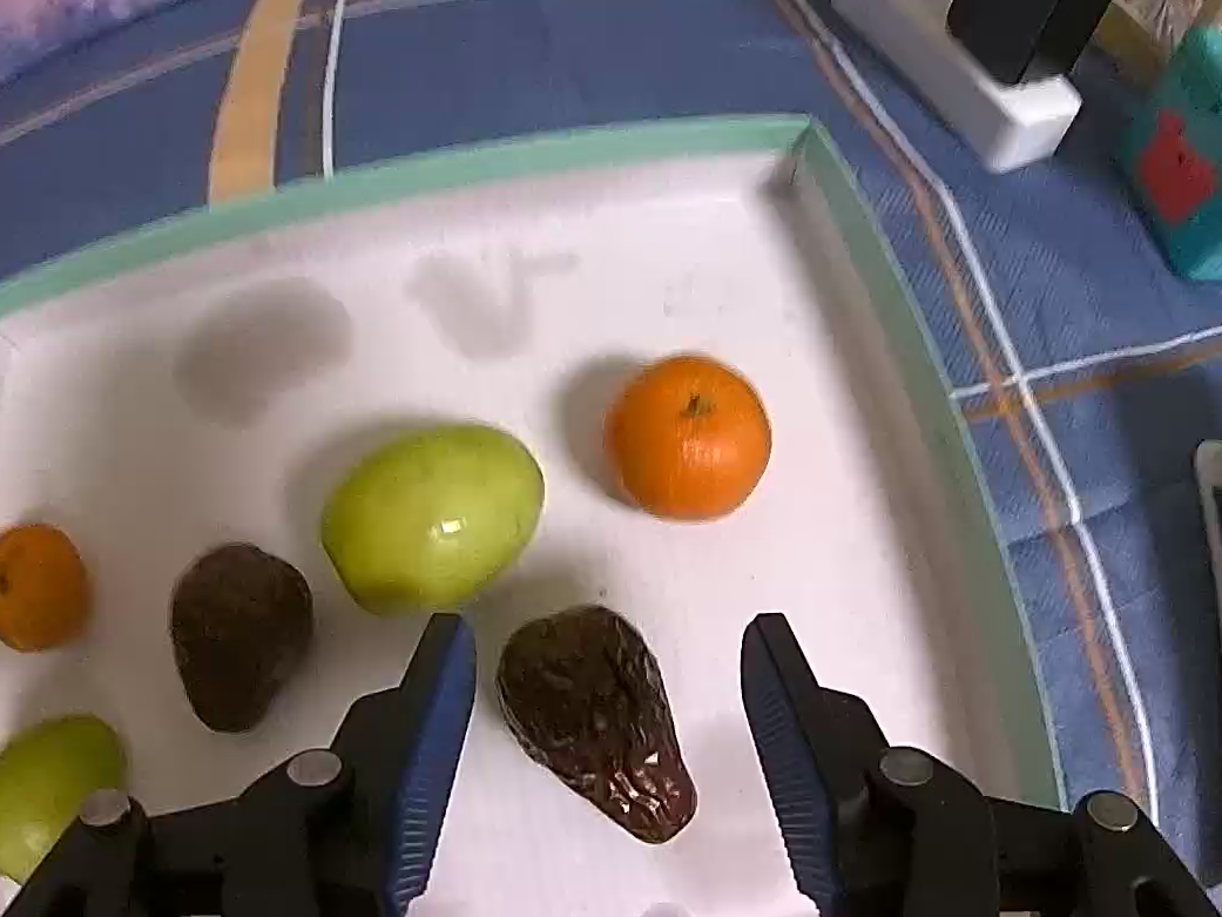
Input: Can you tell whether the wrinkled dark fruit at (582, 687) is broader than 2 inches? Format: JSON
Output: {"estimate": false}
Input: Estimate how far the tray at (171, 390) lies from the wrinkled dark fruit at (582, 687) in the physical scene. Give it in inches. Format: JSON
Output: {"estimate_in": 6.0}
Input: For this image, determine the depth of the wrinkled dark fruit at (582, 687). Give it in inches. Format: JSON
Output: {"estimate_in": 5.3}
